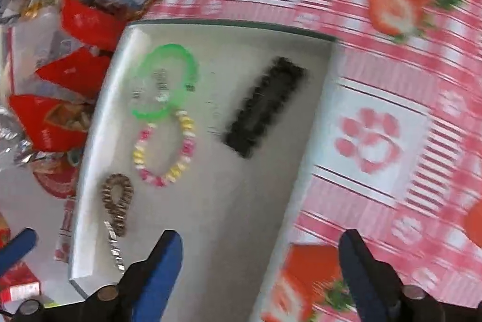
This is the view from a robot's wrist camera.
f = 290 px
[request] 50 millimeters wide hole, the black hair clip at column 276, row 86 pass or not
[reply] yes
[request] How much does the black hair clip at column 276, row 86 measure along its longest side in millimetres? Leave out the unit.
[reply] 79
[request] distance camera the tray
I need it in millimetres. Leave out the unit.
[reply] 223
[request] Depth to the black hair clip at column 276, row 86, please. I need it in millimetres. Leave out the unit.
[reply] 210
